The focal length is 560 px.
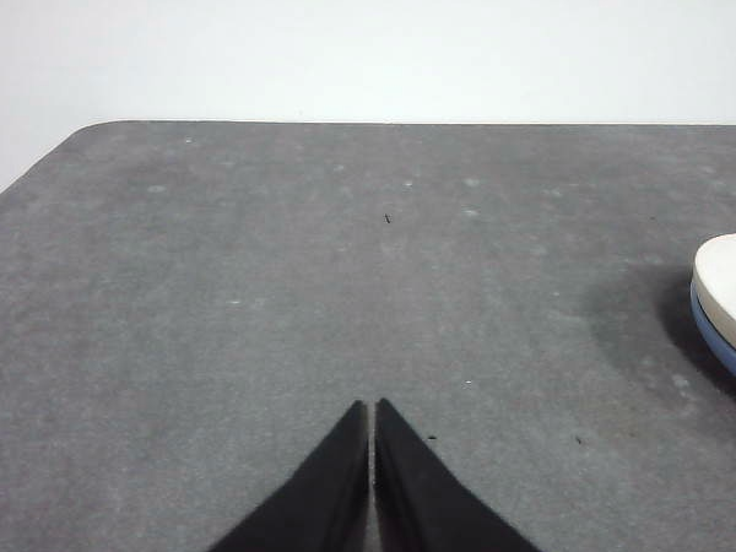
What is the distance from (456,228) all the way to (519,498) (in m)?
0.264

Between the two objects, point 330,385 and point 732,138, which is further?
point 732,138

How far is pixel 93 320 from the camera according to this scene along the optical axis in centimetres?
34.4

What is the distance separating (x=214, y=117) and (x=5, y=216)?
0.294m

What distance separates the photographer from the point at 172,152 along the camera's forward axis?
1.967ft

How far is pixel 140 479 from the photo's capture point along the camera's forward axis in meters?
0.248

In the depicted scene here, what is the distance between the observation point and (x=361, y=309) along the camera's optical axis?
364 mm

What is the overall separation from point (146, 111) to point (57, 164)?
154mm

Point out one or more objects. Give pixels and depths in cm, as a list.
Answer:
- blue plate (721, 353): 30.4 cm
- white plate (730, 288): 35.4 cm

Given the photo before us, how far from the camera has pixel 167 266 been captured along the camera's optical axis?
401 millimetres

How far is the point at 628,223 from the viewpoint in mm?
487

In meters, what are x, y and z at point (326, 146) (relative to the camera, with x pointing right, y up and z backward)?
(-0.047, 0.147, -0.634)

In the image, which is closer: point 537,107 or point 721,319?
point 721,319

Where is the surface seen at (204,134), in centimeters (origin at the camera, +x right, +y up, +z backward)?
(-19.1, 16.5, -65.5)

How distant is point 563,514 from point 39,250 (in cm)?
39.0

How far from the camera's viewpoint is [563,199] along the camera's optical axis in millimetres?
527

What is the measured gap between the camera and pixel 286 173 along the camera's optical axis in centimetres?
56.0

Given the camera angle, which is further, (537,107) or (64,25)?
(537,107)
